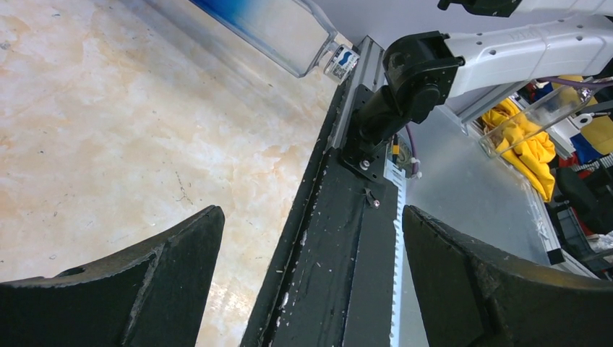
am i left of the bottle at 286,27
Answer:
No.
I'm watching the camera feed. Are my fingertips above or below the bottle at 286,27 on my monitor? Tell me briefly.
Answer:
The fingertips appear below the bottle at 286,27 in the picture.
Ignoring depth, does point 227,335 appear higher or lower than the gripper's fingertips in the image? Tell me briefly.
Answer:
In the image, point 227,335 appears lower than the gripper's fingertips.
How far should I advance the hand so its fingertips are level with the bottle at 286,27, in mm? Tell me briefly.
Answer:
The gripper's remaining advance to be level with the bottle at 286,27 is 210 millimeters.
